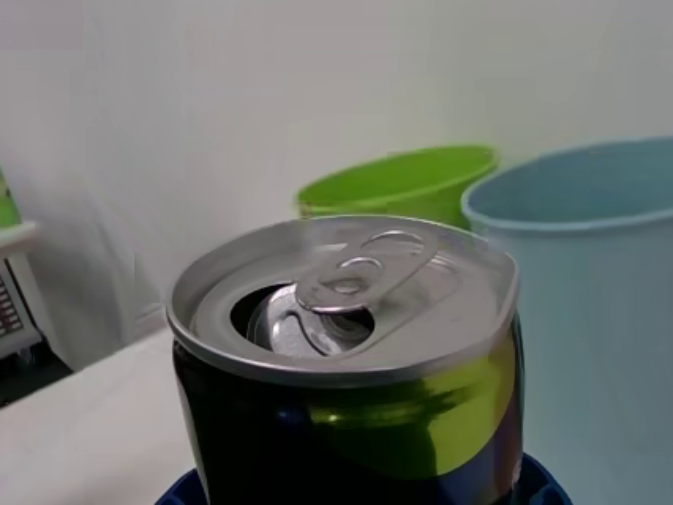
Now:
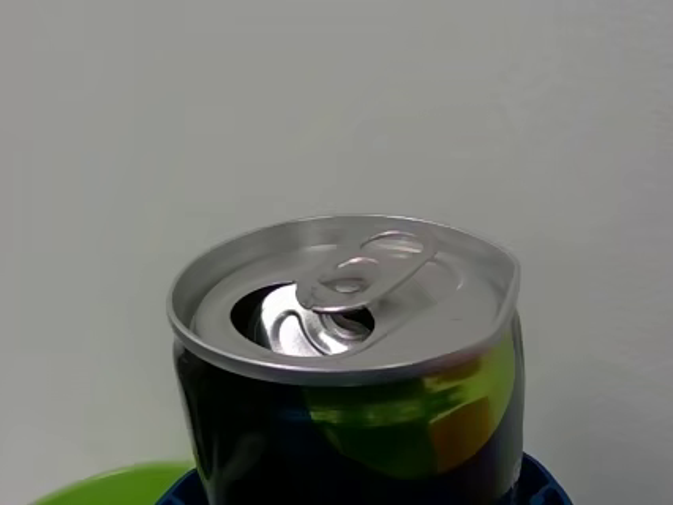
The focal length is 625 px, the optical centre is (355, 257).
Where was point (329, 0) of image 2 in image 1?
out of view
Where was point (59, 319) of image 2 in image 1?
[359, 73]
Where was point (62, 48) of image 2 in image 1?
out of view
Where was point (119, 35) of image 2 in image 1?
out of view
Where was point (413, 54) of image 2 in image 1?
out of view
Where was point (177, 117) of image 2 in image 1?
out of view
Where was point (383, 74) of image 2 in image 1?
out of view
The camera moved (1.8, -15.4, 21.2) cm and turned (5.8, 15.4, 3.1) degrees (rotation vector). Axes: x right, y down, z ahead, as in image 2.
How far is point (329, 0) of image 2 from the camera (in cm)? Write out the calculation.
In image 1: out of view, so can't triangulate
Depth by eye ≈ 21.1 cm
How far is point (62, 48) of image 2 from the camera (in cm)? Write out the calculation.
In image 1: out of view, so can't triangulate
Depth by eye ≈ 29.1 cm
